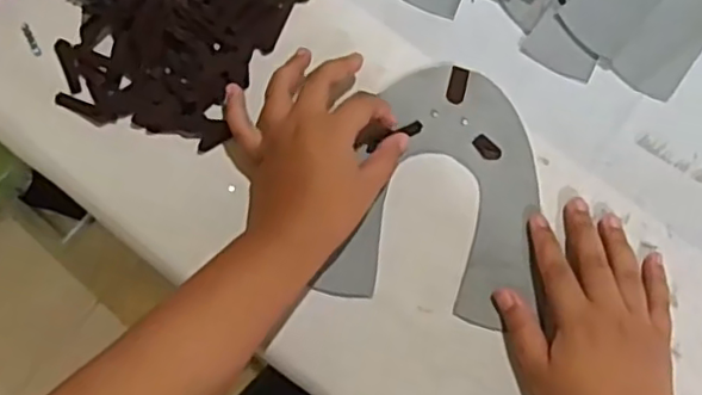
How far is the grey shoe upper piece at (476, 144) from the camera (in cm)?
48.1
